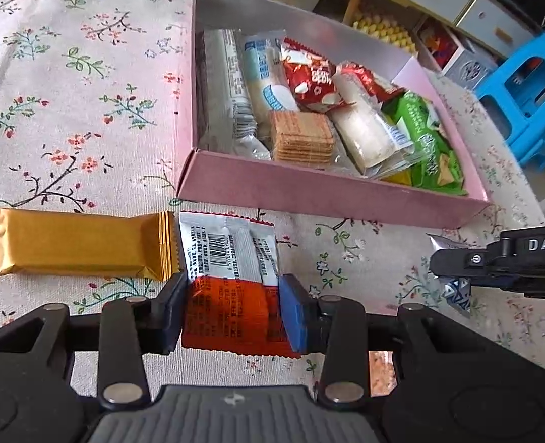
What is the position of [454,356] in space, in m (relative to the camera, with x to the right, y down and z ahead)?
(0.040, 0.030, 0.071)

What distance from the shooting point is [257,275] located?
0.483ft

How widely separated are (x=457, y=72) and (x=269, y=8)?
1.287 m

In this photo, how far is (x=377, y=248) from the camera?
0.261 meters

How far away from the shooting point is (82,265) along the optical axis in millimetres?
160

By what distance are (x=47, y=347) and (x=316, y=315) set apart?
7.1 cm

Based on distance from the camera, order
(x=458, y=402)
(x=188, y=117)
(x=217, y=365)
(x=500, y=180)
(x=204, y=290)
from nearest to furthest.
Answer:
(x=458, y=402), (x=204, y=290), (x=217, y=365), (x=188, y=117), (x=500, y=180)

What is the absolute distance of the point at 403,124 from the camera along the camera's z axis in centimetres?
30.6

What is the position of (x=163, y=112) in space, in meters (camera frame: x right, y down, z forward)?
(-0.074, -0.074, 0.241)

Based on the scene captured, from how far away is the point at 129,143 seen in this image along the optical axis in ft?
0.714

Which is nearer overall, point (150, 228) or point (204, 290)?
point (204, 290)

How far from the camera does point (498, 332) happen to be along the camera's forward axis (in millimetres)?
273

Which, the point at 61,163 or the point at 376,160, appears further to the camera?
the point at 376,160

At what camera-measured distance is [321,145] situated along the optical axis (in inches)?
8.50

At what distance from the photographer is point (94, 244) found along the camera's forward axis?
0.550 feet

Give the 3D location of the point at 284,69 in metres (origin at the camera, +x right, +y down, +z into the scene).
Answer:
(0.011, -0.111, 0.262)

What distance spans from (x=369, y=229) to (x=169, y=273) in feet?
0.489

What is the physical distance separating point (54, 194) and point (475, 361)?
205mm

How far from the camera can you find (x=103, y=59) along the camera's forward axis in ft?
0.796

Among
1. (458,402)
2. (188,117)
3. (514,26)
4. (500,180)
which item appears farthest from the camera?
(514,26)

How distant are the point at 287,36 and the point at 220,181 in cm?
20.4

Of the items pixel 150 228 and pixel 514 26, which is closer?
pixel 150 228

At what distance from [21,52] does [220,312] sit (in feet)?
0.801
